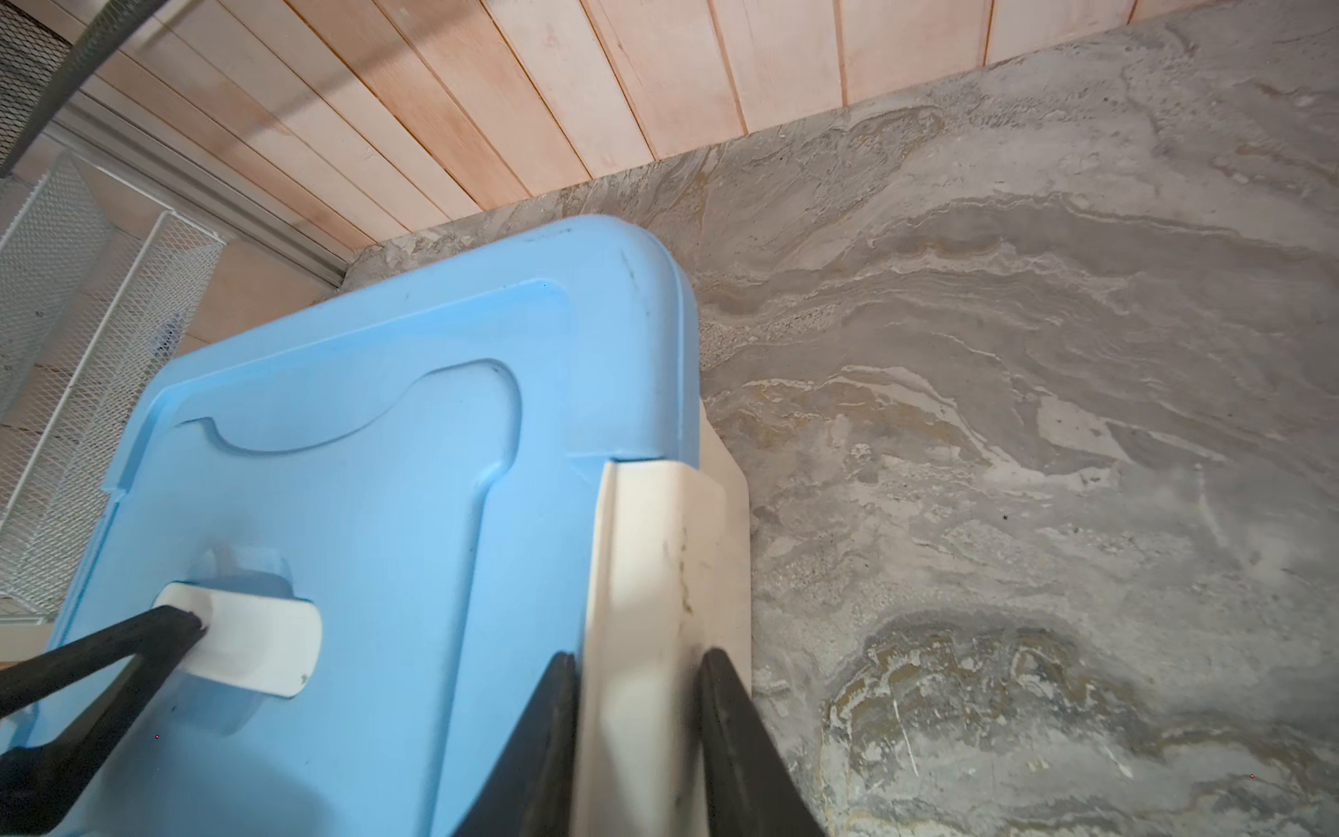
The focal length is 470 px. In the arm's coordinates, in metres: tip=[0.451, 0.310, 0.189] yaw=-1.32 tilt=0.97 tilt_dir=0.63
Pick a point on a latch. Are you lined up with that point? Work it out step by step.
Latch: at (652, 565)
Going straight down, the gripper lands at: (631, 677)
Gap right in the image: about 0.010 m
Gap up in the image: about 0.019 m
Image right, in the arm's axes = (cos(yaw), sin(yaw)) = (cos(-1.32), sin(-1.32)) = (0.248, -0.969)
Image up, in the arm's axes = (-sin(yaw), cos(yaw)) = (0.969, 0.248)
Move = gap right * image right + gap up * image up = 0.010 * (0.248, -0.969) + 0.019 * (0.969, 0.248) = (0.021, -0.005) m
New position = tip + move = (0.451, 0.310) + (0.021, -0.005) = (0.472, 0.305) m
Distance to move = sqrt(0.021^2 + (-0.005)^2) = 0.022 m
Lined up (within 0.02 m)? 0.022 >= 0.02, so no
